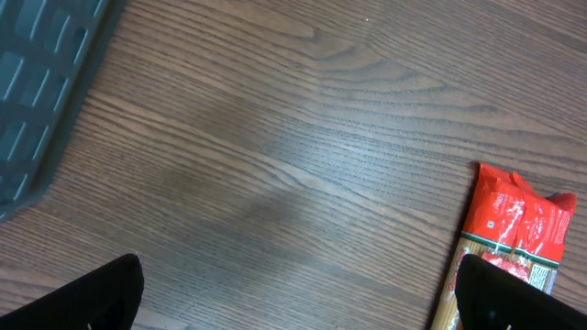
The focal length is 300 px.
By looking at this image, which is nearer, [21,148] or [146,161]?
[21,148]

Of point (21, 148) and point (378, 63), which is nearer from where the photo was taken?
point (21, 148)

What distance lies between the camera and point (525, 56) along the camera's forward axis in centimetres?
28.1

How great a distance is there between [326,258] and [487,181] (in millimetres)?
157

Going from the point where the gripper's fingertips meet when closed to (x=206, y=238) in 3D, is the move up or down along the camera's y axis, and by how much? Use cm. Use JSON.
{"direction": "down", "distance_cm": 3.0}

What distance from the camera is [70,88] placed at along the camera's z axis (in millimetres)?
229

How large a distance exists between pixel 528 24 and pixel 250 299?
366mm

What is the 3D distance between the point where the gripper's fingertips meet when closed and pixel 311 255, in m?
0.177

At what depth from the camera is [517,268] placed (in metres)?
0.243

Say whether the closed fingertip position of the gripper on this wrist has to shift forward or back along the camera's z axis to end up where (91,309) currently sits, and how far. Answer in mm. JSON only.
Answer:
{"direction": "back", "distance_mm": 26}

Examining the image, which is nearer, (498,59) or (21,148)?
(21,148)

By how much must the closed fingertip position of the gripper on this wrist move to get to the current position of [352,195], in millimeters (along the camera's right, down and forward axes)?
(53, -7, 173)

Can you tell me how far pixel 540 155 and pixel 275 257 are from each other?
0.882 ft

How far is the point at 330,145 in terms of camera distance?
267 mm

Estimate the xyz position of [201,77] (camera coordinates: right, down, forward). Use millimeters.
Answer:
(-81, -77, 259)

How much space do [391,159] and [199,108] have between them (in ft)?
0.581

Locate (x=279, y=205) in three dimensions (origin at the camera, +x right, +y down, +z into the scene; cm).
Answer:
(-1.3, 3.5, 26.4)

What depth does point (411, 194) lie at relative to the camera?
10.73 inches

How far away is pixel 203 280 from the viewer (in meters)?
0.259

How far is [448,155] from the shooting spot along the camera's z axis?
0.275 m

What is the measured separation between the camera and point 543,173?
0.282 metres

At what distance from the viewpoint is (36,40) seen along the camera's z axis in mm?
181

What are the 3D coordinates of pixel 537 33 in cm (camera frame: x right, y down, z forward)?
(23.4, -12.7, 28.3)

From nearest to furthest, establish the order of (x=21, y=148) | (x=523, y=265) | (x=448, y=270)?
1. (x=21, y=148)
2. (x=523, y=265)
3. (x=448, y=270)

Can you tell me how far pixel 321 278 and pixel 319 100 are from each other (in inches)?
6.27

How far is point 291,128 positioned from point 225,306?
0.548 feet

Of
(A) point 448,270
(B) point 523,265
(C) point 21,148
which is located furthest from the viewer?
(A) point 448,270
